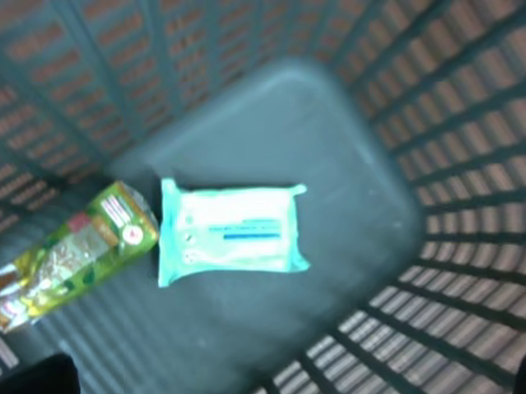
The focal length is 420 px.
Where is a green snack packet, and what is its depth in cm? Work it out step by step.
Position in the image: (110, 233)
Edge pixels: (50, 236), (88, 288)
Apparent size = sqrt((88 - 50)**2 + (288 - 236)**2) = 64 px
True size ~ 4.7 cm
Distance from the camera = focal length * true size / apparent size = 420 * 4.7 / 64 = 30.8 cm
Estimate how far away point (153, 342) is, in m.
0.360
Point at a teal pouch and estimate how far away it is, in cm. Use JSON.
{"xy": [229, 228], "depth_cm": 36.0}
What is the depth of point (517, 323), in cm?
23.1
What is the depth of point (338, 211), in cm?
40.1
